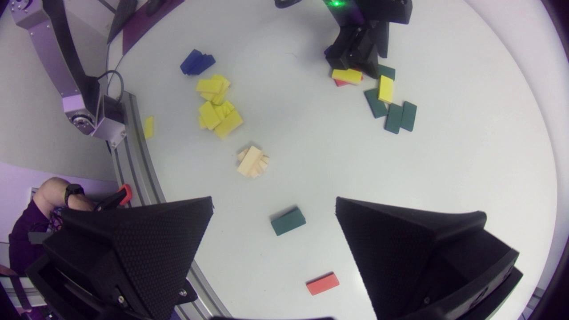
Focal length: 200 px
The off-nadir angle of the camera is 13 deg.
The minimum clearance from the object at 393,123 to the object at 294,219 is 15.8cm.
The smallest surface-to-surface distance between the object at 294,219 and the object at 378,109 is 16.2cm.
